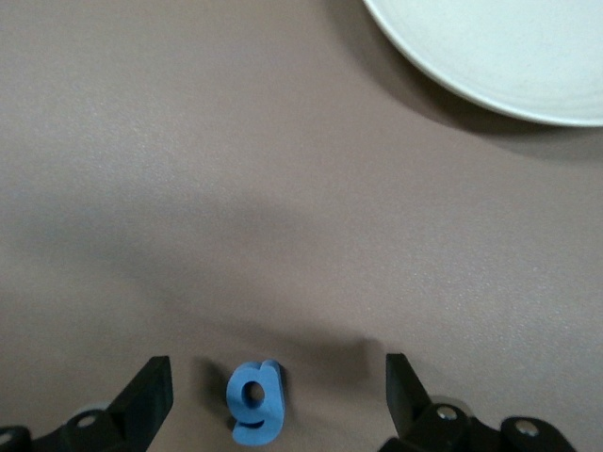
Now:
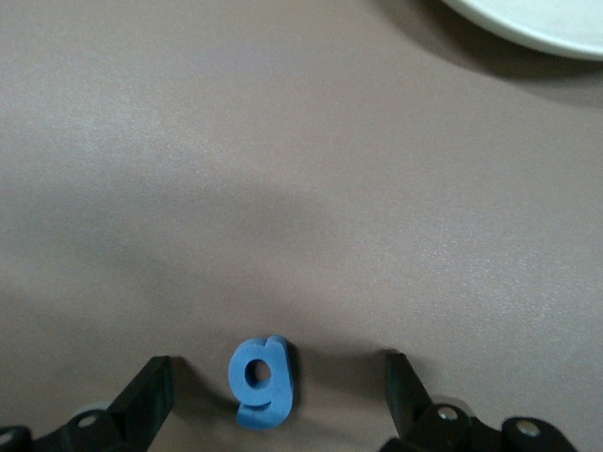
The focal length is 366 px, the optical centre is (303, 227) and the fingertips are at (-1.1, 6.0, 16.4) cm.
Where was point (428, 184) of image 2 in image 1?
[415, 209]
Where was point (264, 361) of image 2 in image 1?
[259, 383]
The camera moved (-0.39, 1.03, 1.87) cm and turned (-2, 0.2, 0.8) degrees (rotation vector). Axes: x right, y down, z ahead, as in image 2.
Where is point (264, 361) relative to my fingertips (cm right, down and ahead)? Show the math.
Same point in image 1: (259, 383)
Lens distortion: small
Without the rotation = (259, 383) rotated by (2, -0.2, -0.8) degrees = (260, 369)
Shift in y = 369 - 361 = 8 px, too small to triangulate
Estimated depth ≈ 14.0 cm
Right of the camera = (x - centre x) × depth / focal length = (264 - 303) × 14.0 / 366 = -1.5 cm
Down from the camera = (y - centre y) × depth / focal length = (361 - 227) × 14.0 / 366 = 5.1 cm
Offset = (right, down, depth) - fingertips = (-1.5, 5.1, 14.0) - (-1.1, 6.0, 16.4) = (-0.4, -0.9, -2.4) cm
Between the fingers? maybe
